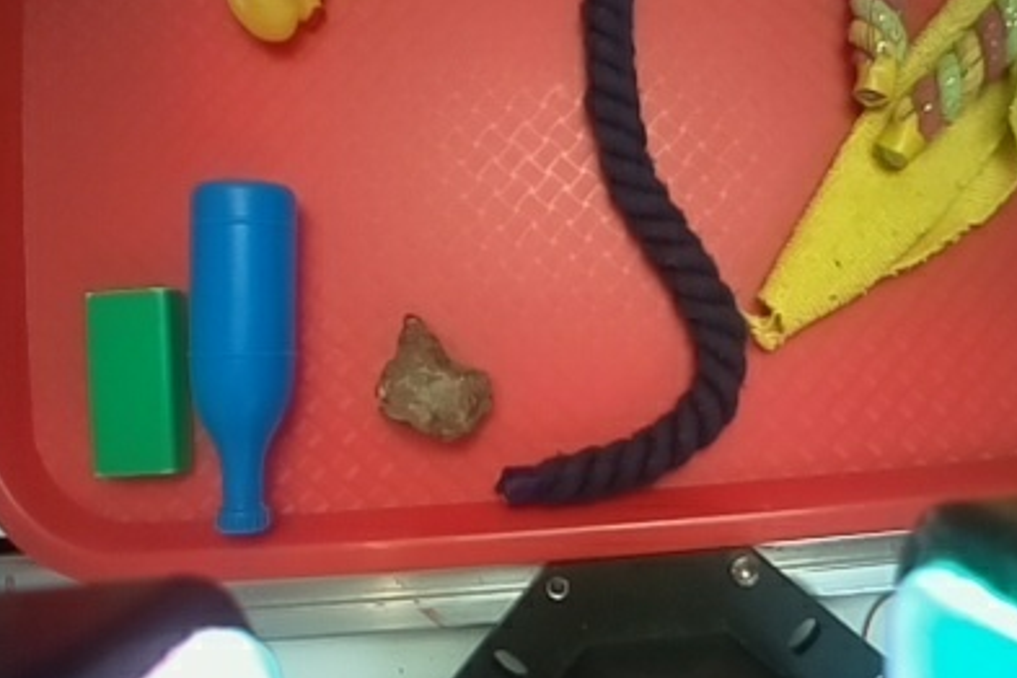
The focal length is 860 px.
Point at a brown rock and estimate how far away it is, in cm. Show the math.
Position in the image: (430, 384)
Edge pixels: (392, 358), (477, 429)
Size in pixels = √((477 − 392)² + (429 − 358)²) = 111 px
Actual size ≈ 3.4 cm
Depth = focal length × actual size / size in pixels = 860 × 3.4 / 111 = 26.3 cm
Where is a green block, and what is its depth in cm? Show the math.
Position in the image: (135, 379)
Edge pixels: (135, 291), (143, 477)
Size in pixels = √((143 − 135)² + (477 − 291)²) = 186 px
Actual size ≈ 6.0 cm
Depth = focal length × actual size / size in pixels = 860 × 6.0 / 186 = 27.7 cm
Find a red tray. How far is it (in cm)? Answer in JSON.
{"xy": [948, 399], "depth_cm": 27.8}
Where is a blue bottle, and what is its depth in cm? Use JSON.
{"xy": [239, 345], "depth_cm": 25.5}
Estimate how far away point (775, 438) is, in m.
0.28
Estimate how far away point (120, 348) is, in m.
0.27
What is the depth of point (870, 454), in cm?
27.7
